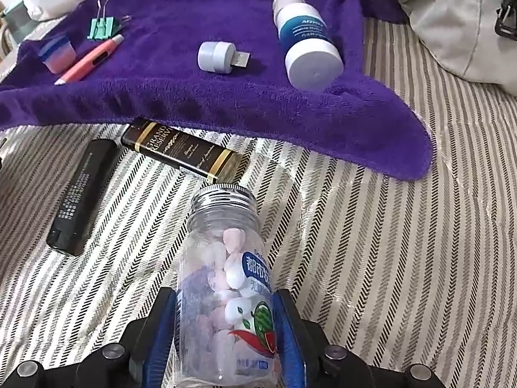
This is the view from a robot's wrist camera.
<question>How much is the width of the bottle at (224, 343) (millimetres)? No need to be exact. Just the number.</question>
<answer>33</answer>
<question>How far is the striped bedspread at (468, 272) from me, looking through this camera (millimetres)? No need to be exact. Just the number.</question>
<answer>113</answer>
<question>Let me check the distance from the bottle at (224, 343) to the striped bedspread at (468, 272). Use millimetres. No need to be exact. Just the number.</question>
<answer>132</answer>
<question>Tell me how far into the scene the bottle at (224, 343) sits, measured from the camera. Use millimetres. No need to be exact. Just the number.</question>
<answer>83</answer>
